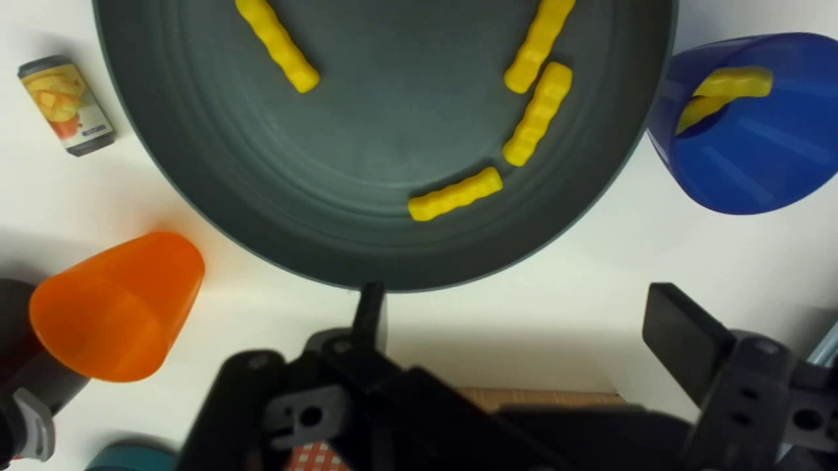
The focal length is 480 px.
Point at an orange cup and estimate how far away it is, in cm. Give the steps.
Position in the image: (109, 308)
Opposite edges: (98, 254), (156, 370)
Apparent size = sqrt((156 - 98)^2 + (370 - 254)^2) = 130 px
True size: about 7.4 cm
Distance = focal length * true size / apparent size = 480 * 7.4 / 130 = 27.3 cm
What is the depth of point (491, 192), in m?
0.264
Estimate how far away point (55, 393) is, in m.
0.337
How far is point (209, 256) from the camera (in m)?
0.331
